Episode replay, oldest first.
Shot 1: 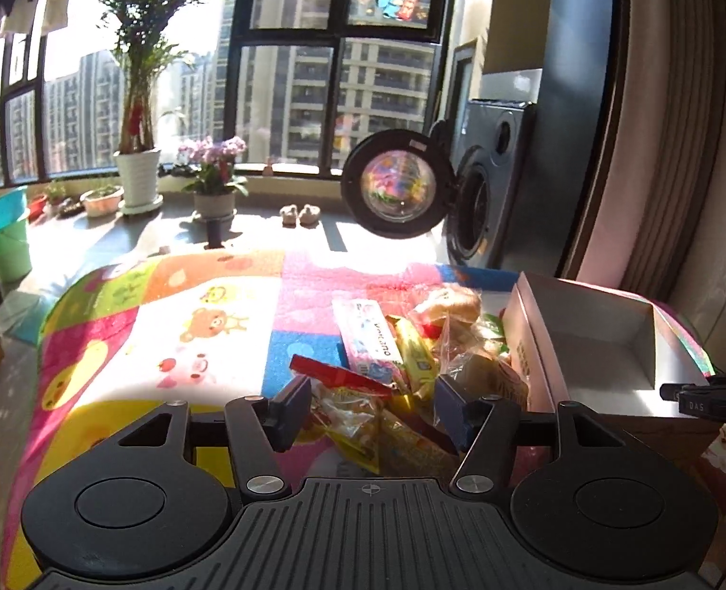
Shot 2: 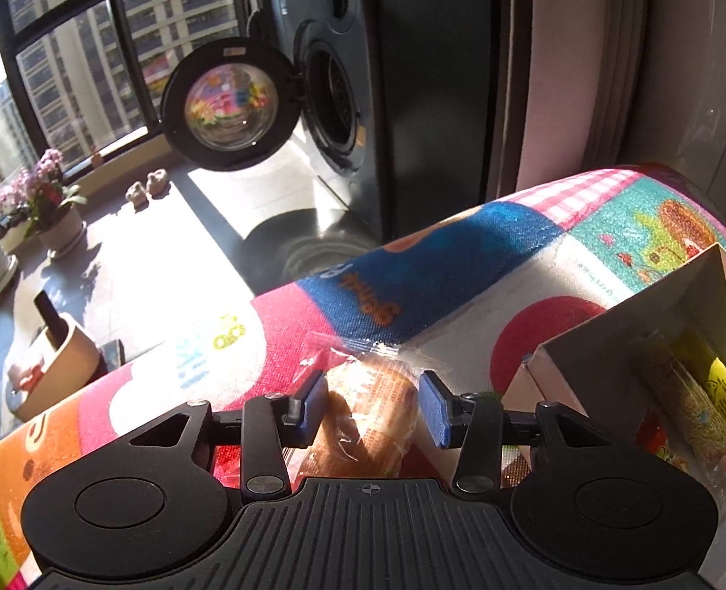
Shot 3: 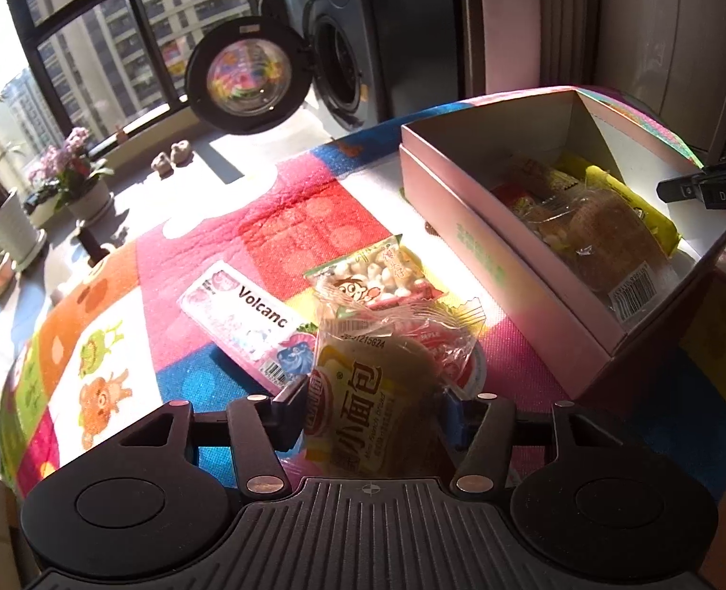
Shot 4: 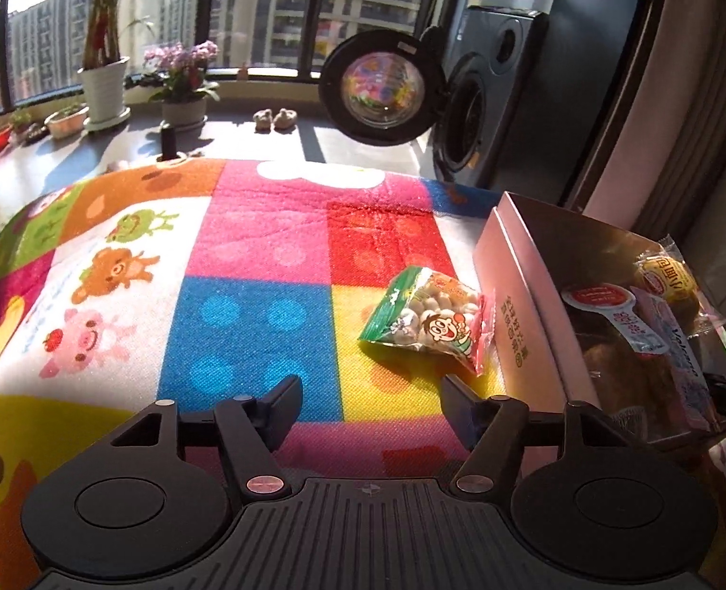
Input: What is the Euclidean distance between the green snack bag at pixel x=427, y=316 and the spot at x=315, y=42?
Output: 220.3 centimeters.
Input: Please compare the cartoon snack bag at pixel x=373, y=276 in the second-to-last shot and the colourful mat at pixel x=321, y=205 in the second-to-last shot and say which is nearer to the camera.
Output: The cartoon snack bag.
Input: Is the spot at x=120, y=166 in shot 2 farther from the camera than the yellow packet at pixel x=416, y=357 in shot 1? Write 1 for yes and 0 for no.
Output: 1
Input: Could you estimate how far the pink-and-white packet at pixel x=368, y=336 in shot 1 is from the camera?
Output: 30.9 centimeters.
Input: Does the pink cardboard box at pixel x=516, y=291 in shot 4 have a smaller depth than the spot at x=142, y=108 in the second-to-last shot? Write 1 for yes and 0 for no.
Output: 1
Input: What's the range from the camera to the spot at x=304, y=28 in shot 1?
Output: 178.6 centimeters.
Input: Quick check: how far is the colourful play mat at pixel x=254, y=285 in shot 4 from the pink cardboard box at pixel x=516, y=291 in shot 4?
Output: 16.6 centimeters.
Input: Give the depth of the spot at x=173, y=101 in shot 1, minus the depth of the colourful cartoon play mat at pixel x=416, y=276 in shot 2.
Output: 177.3 centimeters.
